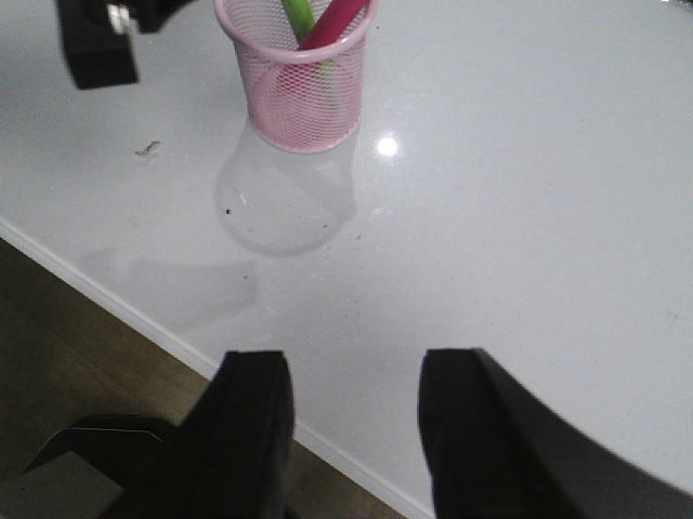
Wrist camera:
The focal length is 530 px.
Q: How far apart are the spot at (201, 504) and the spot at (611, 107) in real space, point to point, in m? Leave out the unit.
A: 0.407
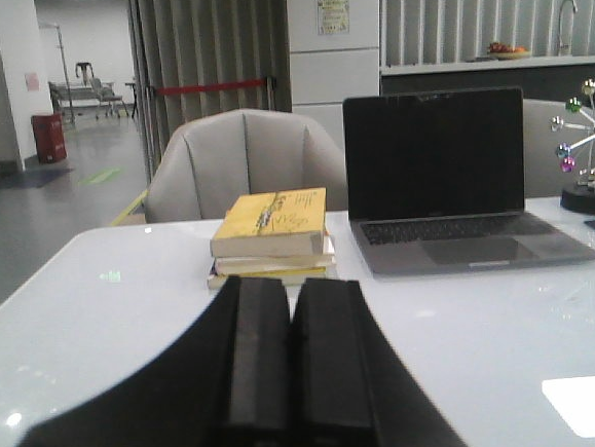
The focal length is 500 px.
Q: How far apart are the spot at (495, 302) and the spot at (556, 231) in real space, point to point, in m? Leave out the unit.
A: 0.250
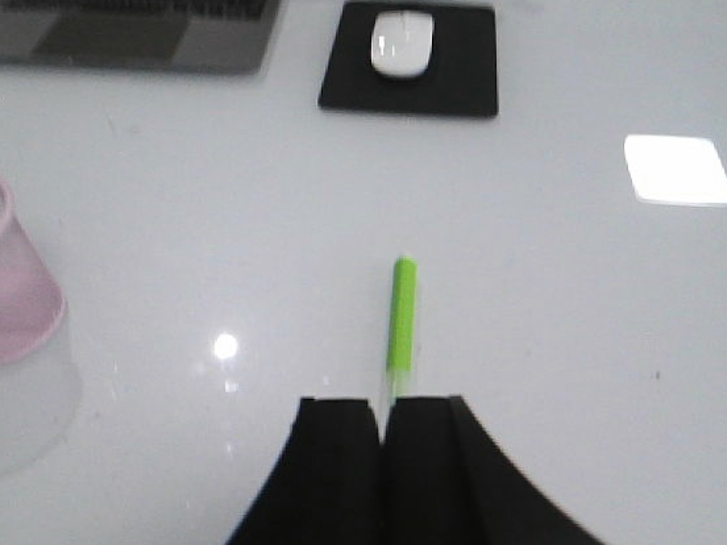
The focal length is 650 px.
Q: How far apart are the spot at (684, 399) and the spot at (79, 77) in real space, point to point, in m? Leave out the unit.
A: 0.568
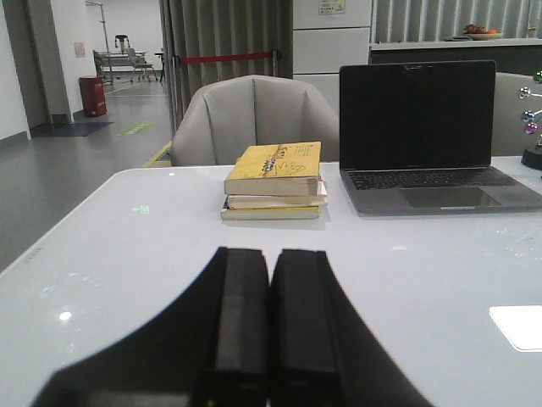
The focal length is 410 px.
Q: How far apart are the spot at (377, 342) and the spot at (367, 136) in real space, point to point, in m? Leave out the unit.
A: 0.771
